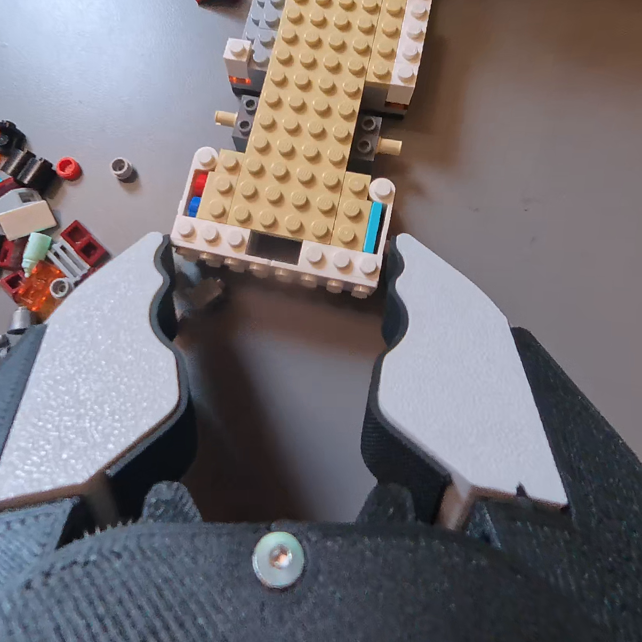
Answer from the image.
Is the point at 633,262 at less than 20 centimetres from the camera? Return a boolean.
true
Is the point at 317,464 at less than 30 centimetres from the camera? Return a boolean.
true
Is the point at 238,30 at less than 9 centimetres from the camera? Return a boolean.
false
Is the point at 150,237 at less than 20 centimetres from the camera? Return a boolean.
true
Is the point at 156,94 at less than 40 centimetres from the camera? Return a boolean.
true
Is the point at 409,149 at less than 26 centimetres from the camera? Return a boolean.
true
